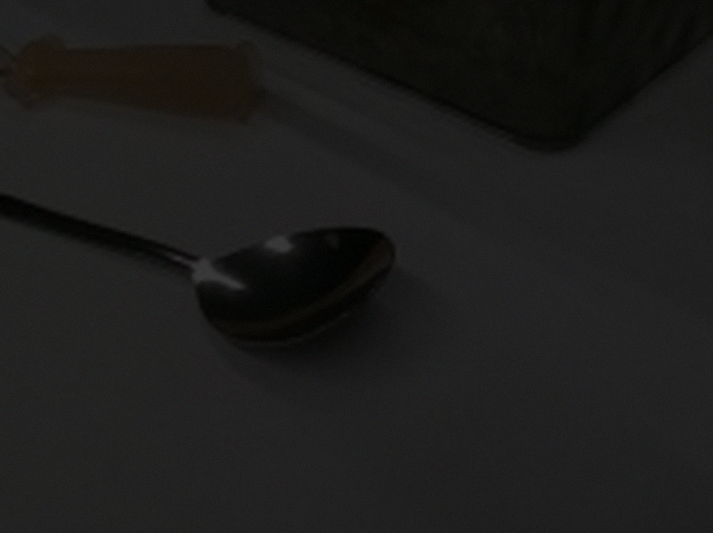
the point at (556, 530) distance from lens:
15 centimetres
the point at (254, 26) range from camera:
29 centimetres
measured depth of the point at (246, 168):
24 centimetres
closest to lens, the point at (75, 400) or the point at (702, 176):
The point at (75, 400)
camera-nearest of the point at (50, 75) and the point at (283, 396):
The point at (283, 396)
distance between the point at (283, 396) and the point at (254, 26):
15 centimetres
